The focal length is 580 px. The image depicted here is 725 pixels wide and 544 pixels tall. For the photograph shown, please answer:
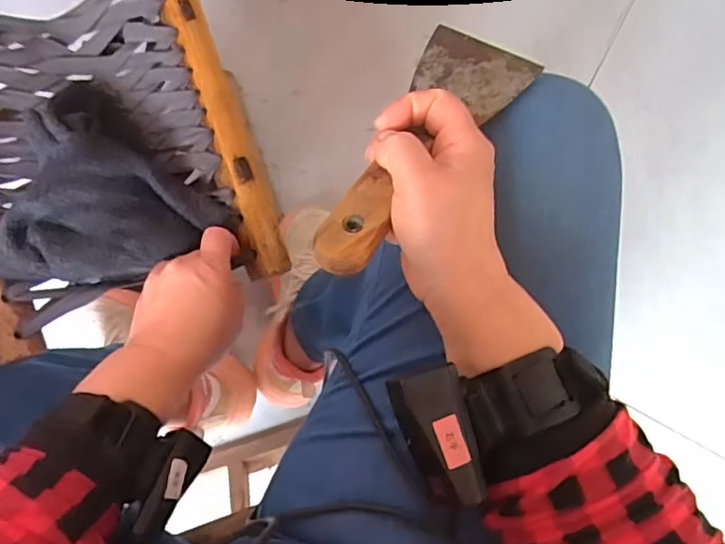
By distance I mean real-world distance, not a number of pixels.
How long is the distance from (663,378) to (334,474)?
686mm

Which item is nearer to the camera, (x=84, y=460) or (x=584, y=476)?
(x=584, y=476)

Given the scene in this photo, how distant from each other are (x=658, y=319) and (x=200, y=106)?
2.398ft

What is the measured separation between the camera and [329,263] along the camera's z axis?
290 mm

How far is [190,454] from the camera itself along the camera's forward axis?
38.2cm

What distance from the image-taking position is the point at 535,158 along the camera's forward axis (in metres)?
0.33

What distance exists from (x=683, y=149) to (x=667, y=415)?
0.40 m

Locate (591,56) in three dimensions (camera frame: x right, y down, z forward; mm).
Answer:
(337, -318, 850)

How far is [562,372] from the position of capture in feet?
0.93

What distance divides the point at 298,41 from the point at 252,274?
1.686 feet

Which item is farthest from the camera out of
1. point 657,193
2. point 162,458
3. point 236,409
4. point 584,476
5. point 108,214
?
point 657,193

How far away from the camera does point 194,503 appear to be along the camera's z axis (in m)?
0.68

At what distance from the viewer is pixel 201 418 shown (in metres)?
0.63

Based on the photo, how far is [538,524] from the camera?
27.9 centimetres

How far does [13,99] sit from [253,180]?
20.9 centimetres

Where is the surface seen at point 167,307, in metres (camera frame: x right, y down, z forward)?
(-0.131, 0.024, 0.389)

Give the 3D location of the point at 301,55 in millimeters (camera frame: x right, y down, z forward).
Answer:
(-89, -319, 850)

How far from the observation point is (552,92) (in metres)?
0.35

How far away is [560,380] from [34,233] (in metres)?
0.38

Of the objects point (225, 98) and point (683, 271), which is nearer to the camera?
point (225, 98)

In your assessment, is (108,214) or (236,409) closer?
(108,214)

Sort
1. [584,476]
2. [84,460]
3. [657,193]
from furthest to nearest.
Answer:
[657,193], [84,460], [584,476]

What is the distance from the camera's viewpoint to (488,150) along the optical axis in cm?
30.8
